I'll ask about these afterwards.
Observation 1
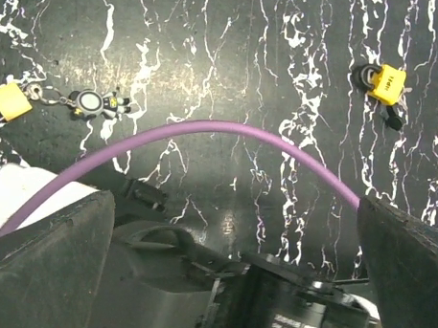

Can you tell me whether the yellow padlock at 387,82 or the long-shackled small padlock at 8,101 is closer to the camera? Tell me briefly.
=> The long-shackled small padlock.
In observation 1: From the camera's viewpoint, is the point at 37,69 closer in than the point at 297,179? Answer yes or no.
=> yes
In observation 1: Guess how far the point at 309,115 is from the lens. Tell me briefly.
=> It's about 53.3cm away.
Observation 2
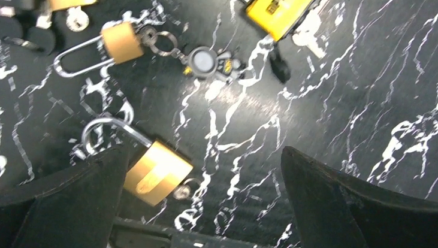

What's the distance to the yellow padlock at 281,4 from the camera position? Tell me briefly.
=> The yellow padlock at 281,4 sits about 20.0cm away.
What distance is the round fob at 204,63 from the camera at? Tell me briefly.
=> Maybe 22.1cm.
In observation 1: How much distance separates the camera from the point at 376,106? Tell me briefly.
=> 57.4cm.
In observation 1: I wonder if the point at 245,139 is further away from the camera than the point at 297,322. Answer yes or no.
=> yes
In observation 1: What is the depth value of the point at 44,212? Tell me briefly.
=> I'd estimate 26.4cm.
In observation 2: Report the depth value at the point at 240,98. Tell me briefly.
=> 25.9cm.
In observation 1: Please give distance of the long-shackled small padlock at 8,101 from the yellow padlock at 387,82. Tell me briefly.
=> It comes to 45.3cm.
